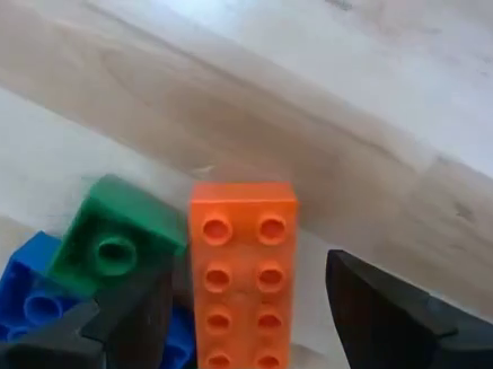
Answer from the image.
If the orange block at (244, 226) and the blue block at (31, 302) exchange spots in this image, where does the blue block at (31, 302) sit relative to the orange block at (244, 226), right or left? right
If we want the blue block at (31, 302) and the orange block at (244, 226) less likely to touch, which way should the orange block at (244, 226) be nudged sideways in the picture, left or right? right
If a printer prints this photo starting from its top edge, which of the blue block at (31, 302) or the orange block at (244, 226) gets printed first? the orange block
